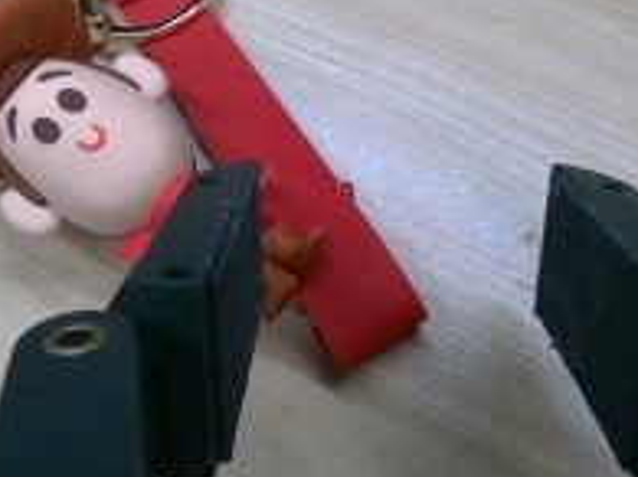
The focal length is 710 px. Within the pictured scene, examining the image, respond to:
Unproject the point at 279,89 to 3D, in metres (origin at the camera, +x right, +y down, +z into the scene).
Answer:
(-0.008, -0.030, 0.142)

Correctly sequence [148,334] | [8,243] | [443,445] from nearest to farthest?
1. [148,334]
2. [443,445]
3. [8,243]

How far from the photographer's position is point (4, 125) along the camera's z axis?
115mm

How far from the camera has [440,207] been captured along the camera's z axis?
12.8 centimetres

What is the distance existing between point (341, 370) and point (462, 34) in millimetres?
73

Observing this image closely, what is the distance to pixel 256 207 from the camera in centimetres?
9.5

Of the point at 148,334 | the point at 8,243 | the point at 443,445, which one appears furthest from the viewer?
the point at 8,243

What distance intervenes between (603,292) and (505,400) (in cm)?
3.8

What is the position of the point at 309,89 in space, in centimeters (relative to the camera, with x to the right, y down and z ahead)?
(-0.2, -3.0, 14.2)

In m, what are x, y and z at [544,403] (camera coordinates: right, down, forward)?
(0.036, 0.026, 0.113)

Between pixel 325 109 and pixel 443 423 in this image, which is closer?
pixel 443 423

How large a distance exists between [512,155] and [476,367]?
4.1 centimetres

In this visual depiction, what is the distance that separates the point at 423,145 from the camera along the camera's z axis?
5.27 inches

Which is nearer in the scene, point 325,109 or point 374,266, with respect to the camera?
point 374,266

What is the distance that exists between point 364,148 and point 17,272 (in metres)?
0.068

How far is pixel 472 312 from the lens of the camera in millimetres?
120

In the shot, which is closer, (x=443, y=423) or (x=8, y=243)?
(x=443, y=423)

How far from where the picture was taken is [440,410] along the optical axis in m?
0.114

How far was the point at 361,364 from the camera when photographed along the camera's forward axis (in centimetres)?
11.3

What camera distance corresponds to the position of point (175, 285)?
0.230 ft

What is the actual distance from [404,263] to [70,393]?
0.074 m

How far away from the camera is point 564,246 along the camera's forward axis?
91 millimetres
